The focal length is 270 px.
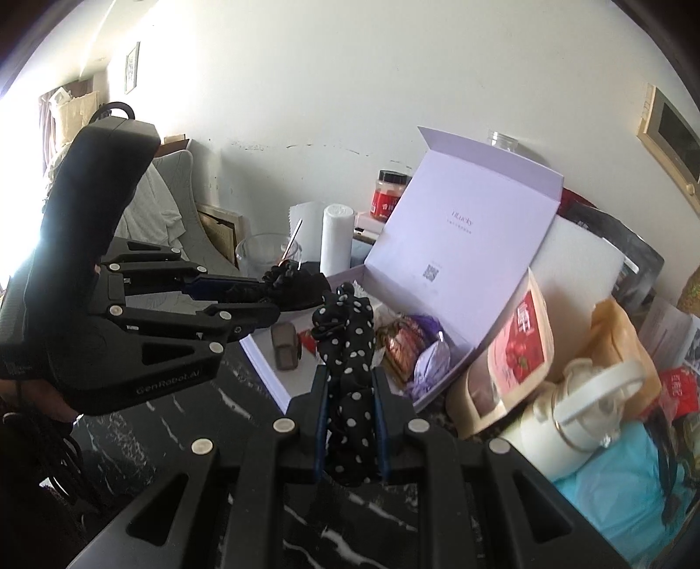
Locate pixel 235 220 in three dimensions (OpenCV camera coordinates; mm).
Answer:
(-420, -307, 908)

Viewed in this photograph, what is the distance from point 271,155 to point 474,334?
721 mm

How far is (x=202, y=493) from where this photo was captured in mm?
46

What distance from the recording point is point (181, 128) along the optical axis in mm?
834

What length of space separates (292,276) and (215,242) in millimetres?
985

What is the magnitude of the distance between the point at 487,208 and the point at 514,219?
41 mm

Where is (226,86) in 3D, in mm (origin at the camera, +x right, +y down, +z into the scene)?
(-410, -733, 617)

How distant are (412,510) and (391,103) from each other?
68.3 centimetres

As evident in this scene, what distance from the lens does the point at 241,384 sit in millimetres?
307

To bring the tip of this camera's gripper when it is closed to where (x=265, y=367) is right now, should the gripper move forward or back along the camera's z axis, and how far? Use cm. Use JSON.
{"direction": "forward", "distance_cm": 15.1}

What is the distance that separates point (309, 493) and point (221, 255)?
927 millimetres

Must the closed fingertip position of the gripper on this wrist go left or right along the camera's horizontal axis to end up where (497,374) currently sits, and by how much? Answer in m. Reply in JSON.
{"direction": "right", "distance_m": 0.147}

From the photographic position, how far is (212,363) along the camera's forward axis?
111 millimetres

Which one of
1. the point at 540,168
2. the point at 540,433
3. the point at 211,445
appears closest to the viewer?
the point at 211,445

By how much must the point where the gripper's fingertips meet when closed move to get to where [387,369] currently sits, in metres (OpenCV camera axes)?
(0.049, 0.048, 0.202)

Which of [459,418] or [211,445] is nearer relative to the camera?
[211,445]

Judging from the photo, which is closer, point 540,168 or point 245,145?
point 540,168

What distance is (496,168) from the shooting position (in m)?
0.294

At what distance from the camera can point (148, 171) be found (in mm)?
648

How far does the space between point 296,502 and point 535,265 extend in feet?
1.235

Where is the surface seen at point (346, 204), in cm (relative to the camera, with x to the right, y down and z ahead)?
(-0.5, -24.8, 64.5)

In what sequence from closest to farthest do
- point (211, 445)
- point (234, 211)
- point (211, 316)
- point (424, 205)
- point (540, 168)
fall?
point (211, 445)
point (211, 316)
point (540, 168)
point (424, 205)
point (234, 211)

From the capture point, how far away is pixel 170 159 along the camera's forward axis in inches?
27.79

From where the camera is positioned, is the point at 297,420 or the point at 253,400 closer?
the point at 297,420

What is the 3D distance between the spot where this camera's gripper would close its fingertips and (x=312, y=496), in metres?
0.183

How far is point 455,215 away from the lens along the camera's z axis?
340 mm

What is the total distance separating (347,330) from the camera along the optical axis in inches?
5.03
